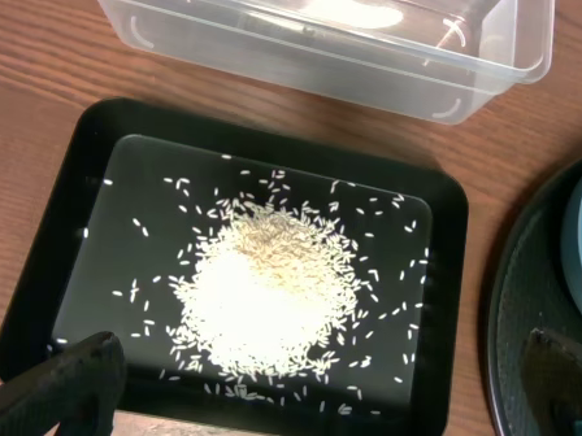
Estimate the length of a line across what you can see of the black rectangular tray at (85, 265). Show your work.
Actual size ~ 27.6 cm
Edges: (38, 234), (454, 330)
Size in the image = sqrt((454 - 38)**2 + (330 - 234)**2) = 427 px
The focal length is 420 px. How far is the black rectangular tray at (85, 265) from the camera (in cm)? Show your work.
Distance = focal length * actual size / size in the image = 420 * 27.6 / 427 = 27.1 cm
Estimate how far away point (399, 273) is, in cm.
32.0
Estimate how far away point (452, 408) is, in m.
0.304
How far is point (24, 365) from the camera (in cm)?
25.1
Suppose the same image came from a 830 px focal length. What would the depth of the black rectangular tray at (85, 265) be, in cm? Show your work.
Distance = focal length * actual size / size in the image = 830 * 27.6 / 427 = 53.6 cm
